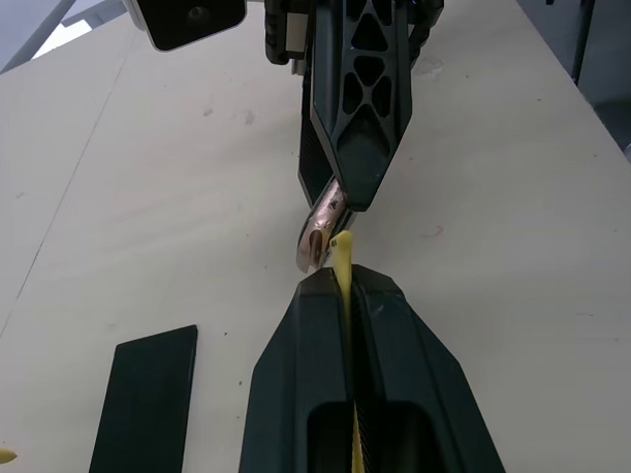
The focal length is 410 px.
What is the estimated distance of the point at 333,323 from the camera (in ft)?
0.231

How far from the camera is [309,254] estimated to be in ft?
0.384

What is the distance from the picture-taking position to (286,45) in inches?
5.92

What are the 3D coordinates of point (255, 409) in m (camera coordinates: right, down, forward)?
(-0.009, 0.026, 0.061)

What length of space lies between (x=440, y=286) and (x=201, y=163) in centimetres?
20.7

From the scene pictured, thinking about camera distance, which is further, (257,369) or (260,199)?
(260,199)

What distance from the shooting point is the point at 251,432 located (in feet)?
0.191

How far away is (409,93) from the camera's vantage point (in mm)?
120

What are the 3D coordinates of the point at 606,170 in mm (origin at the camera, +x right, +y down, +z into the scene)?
(136, -31, 190)

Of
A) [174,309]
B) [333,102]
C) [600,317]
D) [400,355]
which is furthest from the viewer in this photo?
[174,309]

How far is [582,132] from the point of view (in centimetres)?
20.6

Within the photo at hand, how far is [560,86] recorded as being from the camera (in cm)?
22.8

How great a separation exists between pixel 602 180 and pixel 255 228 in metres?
0.183

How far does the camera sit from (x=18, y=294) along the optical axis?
304mm

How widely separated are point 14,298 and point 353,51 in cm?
32.2

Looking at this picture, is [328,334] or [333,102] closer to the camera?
[328,334]

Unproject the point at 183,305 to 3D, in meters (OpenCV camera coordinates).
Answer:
(-0.078, 0.040, 0.237)

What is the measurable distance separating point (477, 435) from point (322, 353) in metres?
0.025

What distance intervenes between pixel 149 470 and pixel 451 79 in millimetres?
278

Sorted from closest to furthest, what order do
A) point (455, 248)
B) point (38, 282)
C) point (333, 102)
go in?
point (333, 102) < point (455, 248) < point (38, 282)

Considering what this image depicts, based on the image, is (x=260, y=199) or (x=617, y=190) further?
(x=260, y=199)

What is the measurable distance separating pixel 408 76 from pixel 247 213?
0.529 feet

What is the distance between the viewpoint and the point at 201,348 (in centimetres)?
21.5
